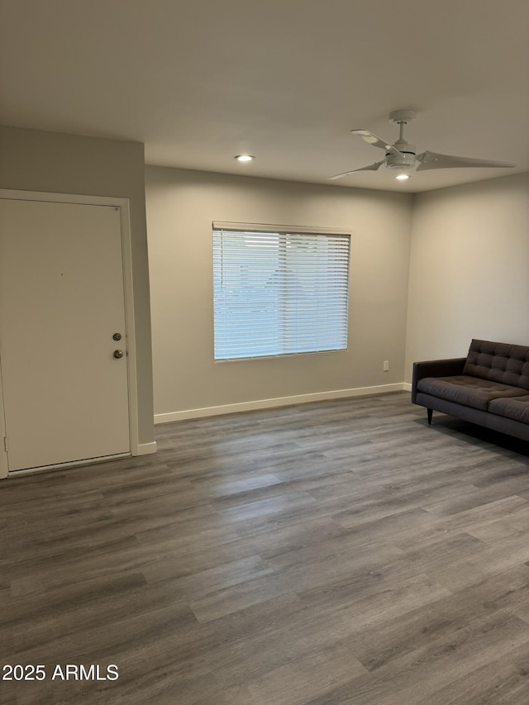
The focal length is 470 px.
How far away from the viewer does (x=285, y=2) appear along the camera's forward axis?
180 cm

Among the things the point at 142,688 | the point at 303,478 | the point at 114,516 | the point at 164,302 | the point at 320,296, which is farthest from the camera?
the point at 320,296

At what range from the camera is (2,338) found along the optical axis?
3.40 metres

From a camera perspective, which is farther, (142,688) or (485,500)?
(485,500)

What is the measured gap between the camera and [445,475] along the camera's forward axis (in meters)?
3.63

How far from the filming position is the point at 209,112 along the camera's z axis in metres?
3.02

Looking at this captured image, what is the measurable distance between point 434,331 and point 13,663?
17.5ft

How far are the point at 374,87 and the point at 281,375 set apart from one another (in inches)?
135

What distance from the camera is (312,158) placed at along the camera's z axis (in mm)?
4168

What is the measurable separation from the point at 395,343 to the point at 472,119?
346 cm

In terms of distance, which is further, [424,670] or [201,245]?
[201,245]

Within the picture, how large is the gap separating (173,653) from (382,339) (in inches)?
191

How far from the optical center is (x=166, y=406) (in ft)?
16.1

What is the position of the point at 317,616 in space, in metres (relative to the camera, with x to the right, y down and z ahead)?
(0.24, 1.18, 2.12)

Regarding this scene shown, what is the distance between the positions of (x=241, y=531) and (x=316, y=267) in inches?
139

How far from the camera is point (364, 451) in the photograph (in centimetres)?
412

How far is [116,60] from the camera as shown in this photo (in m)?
2.31

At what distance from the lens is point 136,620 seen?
2098 mm

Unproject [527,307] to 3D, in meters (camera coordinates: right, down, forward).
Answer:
(2.68, -0.45, 4.84)

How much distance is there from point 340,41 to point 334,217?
350 centimetres

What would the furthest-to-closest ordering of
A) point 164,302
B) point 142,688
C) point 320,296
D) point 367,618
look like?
point 320,296 → point 164,302 → point 367,618 → point 142,688

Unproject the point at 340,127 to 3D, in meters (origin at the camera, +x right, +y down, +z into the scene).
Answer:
(0.53, -1.57, 3.31)

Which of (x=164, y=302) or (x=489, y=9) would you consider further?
(x=164, y=302)
